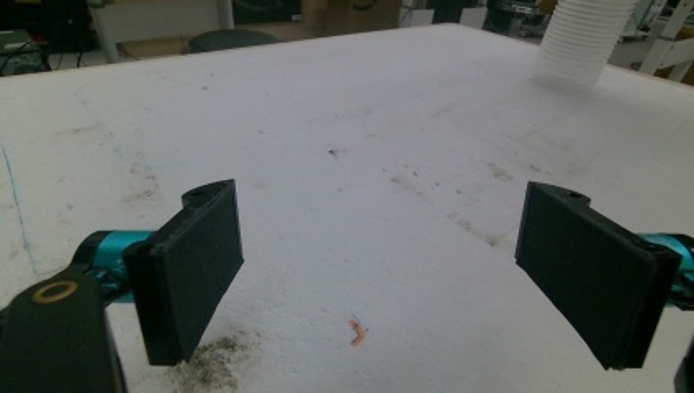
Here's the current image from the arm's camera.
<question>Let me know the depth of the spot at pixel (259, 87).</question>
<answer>about 13.1 inches</answer>
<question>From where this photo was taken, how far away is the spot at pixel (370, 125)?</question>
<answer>about 11.4 inches</answer>
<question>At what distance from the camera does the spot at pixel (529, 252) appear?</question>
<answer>about 4.0 inches</answer>
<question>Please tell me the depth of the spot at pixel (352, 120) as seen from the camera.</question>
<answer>about 11.6 inches</answer>
